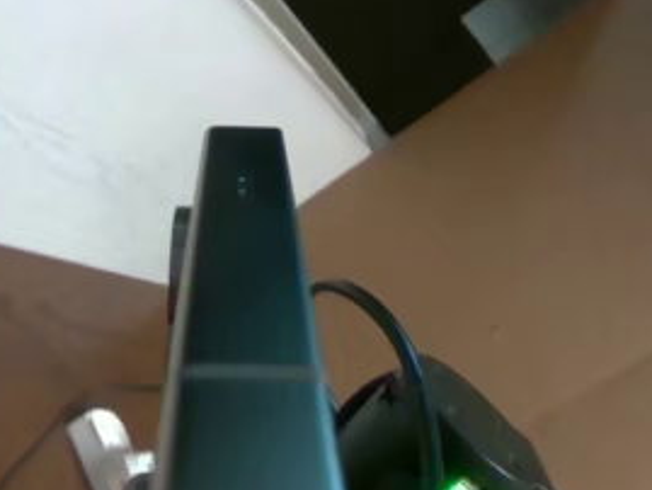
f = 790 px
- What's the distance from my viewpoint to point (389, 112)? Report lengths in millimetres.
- 1162 millimetres
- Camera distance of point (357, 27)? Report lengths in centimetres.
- 96.8 centimetres
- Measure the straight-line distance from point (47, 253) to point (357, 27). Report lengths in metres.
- 0.459 metres
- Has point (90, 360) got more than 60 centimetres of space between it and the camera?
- Yes
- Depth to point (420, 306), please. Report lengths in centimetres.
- 105.9 centimetres
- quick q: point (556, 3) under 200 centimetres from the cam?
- Yes
